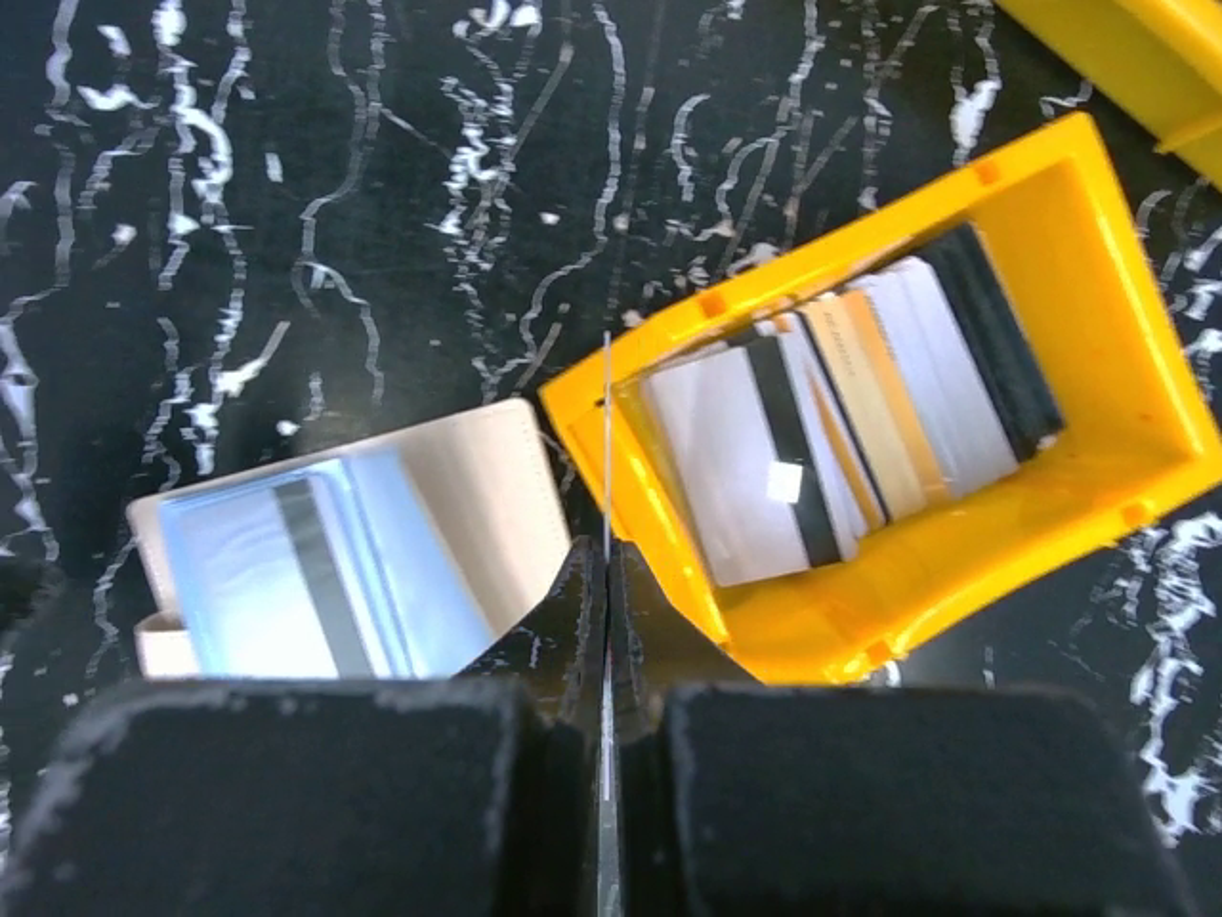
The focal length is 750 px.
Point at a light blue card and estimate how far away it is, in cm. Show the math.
Pixel: (287, 574)
Endpoints: (184, 617), (447, 552)
Size in pixels = √((447 - 184)² + (617 - 552)²) = 271 px
Physical size ≈ 9.7 cm
Depth = focal length × physical size / size in pixels = 750 × 9.7 / 271 = 26.8 cm
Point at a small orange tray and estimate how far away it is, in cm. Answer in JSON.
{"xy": [1125, 480], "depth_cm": 23.3}
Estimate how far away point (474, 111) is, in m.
0.276
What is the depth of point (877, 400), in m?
0.270
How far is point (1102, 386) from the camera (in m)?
0.248
